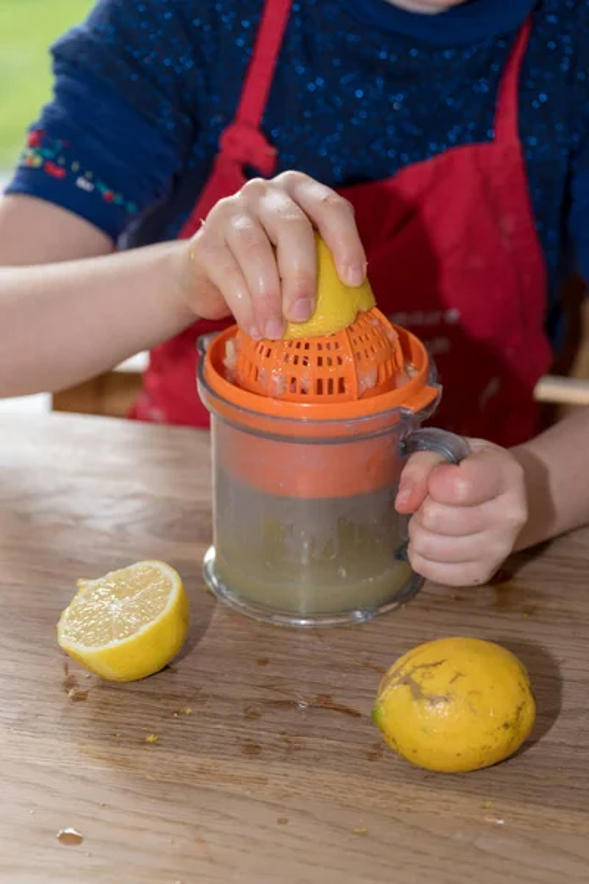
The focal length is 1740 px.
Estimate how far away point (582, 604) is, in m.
0.943
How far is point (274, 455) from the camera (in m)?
0.891
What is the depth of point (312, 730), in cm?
84.6
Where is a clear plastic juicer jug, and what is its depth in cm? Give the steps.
Pixel: (314, 472)
Endpoints: (299, 625), (332, 336)
Size in pixels = √((332 − 299)² + (625 − 336)²) = 291 px
Actual size ≈ 15.1 cm
Distance = focal length × actual size / size in pixels = 1740 × 15.1 / 291 = 90.3 cm
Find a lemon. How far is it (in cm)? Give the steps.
Pixel: (455, 704)
Endpoints: (373, 712), (533, 699)
Size in pixels = √((533 − 373)² + (712 − 699)²) = 161 px
Actual size ≈ 7.5 cm
Distance = focal length × actual size / size in pixels = 1740 × 7.5 / 161 = 81.1 cm
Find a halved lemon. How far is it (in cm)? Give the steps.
Pixel: (127, 622)
Endpoints: (66, 653), (184, 591)
Size in pixels = √((184 − 66)² + (653 − 591)²) = 133 px
Actual size ≈ 6.7 cm
Distance = focal length × actual size / size in pixels = 1740 × 6.7 / 133 = 87.7 cm
